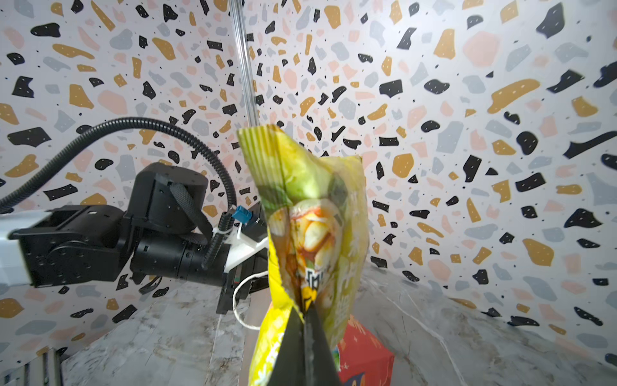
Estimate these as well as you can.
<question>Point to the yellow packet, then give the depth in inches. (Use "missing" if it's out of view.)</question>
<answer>[310, 217], 3.2 inches</answer>
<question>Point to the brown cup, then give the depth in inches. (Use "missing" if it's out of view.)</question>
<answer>missing</answer>
